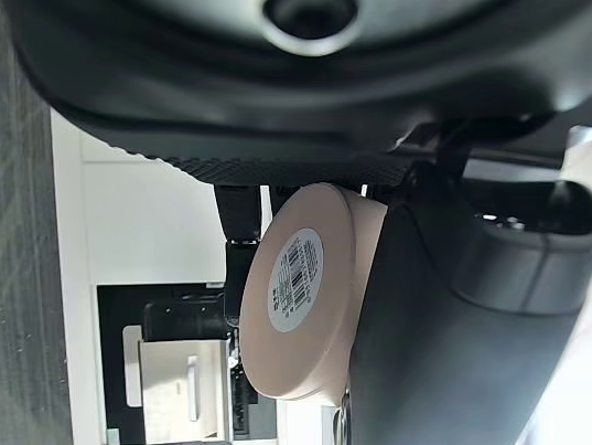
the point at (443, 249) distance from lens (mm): 58
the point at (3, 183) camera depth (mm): 978
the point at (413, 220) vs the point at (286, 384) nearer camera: point at (413, 220)
